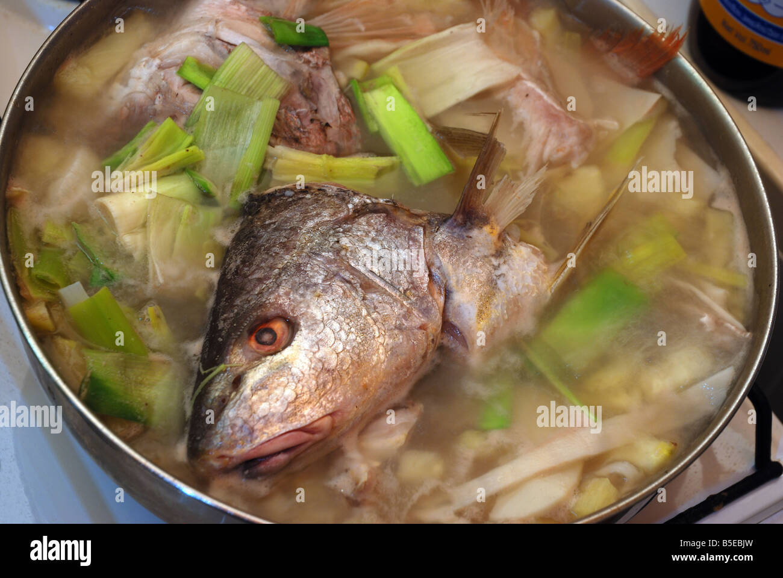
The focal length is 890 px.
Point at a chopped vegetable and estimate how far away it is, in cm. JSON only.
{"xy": [447, 68], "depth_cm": 42.9}
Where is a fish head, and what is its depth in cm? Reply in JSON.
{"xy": [296, 347], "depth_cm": 31.1}
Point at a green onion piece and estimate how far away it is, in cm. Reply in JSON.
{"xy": [326, 167], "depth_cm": 38.5}
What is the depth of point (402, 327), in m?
0.329
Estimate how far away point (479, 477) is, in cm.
34.8
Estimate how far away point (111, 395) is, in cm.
32.2
